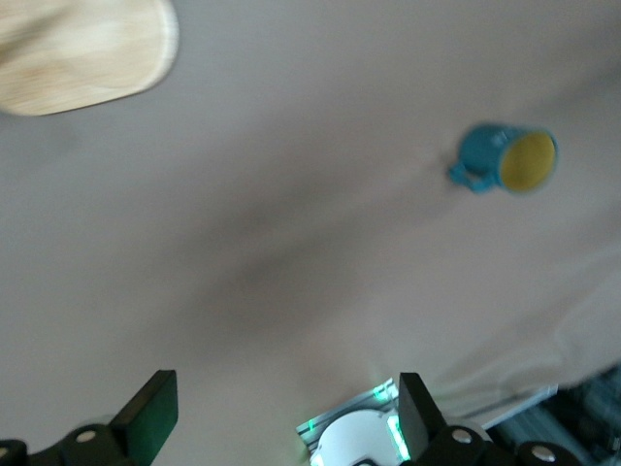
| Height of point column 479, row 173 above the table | 5.2 centimetres. |
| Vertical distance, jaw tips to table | 35.0 centimetres. |
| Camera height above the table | 47.6 centimetres. |
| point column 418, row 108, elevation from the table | 0.0 centimetres. |
